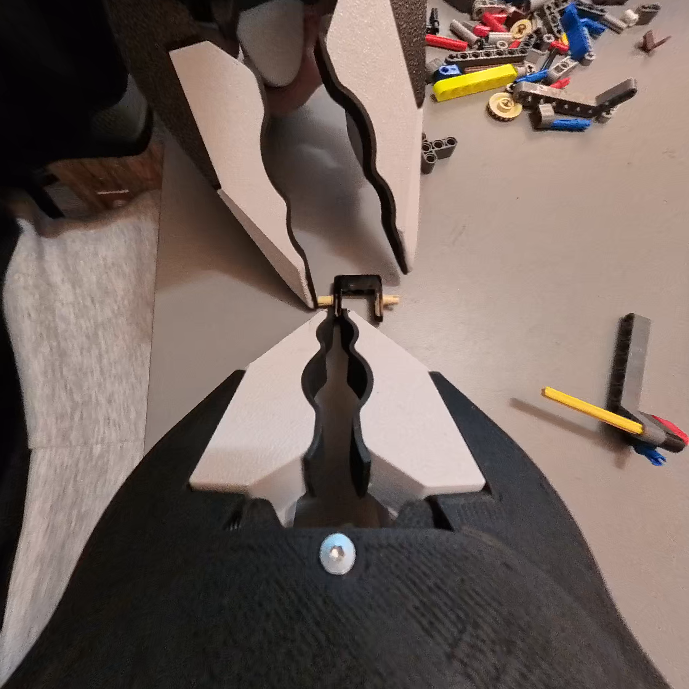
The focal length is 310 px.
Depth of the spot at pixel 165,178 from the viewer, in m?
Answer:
Approx. 0.170 m.
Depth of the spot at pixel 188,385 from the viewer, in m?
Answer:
Approx. 0.143 m.
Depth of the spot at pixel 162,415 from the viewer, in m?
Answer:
Approx. 0.139 m.
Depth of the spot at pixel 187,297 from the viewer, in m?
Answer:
Approx. 0.154 m.
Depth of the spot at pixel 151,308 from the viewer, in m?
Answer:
Approx. 0.211 m.
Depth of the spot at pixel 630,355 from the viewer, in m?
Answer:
Approx. 0.151 m.
